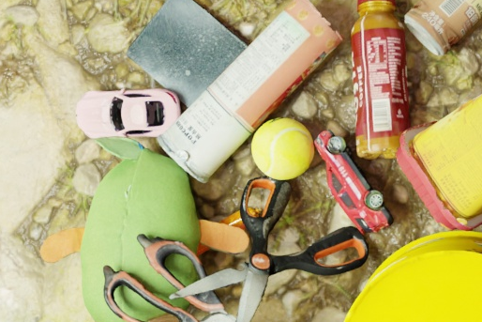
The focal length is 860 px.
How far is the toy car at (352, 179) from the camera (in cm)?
89.4
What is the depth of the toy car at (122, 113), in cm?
94.3
